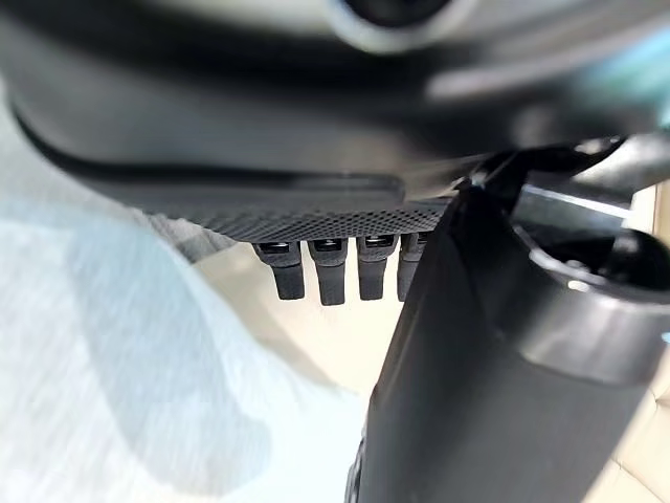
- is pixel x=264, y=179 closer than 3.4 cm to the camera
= no
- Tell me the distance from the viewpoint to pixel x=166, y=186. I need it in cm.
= 6.1
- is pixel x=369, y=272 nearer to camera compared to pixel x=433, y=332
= no
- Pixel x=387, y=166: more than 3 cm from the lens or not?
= yes
